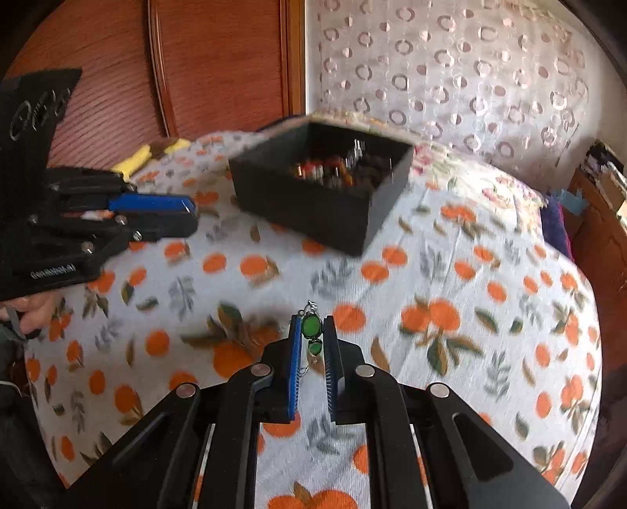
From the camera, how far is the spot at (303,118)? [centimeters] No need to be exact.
111

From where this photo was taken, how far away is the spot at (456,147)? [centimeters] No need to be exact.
154

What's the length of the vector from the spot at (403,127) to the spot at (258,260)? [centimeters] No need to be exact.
207

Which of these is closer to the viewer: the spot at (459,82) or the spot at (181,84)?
spot at (181,84)

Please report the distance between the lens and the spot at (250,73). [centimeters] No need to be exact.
84

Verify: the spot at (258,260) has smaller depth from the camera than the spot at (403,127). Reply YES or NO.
YES

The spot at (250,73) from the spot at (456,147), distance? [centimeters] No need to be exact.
162

